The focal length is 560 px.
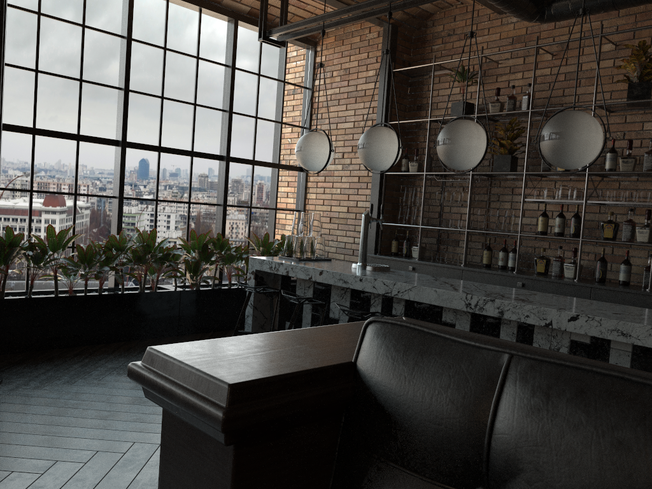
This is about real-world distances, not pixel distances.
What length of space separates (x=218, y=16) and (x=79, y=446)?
489 cm

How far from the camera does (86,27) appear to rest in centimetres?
532

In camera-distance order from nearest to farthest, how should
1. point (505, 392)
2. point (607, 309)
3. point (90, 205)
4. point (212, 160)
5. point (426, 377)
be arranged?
point (505, 392) < point (426, 377) < point (607, 309) < point (90, 205) < point (212, 160)

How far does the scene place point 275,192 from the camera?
706 cm

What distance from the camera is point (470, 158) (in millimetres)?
3683

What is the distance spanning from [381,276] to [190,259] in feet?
8.12

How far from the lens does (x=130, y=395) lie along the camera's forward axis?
150 inches

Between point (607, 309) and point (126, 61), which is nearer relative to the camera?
point (607, 309)

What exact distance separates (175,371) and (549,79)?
5630 millimetres

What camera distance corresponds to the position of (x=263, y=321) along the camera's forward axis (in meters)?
4.97

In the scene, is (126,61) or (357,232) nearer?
(126,61)

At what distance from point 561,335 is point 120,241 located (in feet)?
12.6

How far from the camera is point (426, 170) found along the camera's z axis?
601cm

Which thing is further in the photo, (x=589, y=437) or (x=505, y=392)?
(x=505, y=392)

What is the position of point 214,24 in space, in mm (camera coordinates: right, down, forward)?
(-1233, -2441, 6265)

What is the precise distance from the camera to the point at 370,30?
657 centimetres

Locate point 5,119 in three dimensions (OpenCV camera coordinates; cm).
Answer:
(-280, -109, 492)

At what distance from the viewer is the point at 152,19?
5.76 meters

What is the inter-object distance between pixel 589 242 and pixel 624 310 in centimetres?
215

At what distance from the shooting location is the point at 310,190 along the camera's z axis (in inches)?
285

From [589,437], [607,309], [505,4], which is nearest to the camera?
[589,437]

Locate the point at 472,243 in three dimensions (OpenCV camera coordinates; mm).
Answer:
(1558, -10, 5996)

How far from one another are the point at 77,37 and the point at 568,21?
15.1 ft
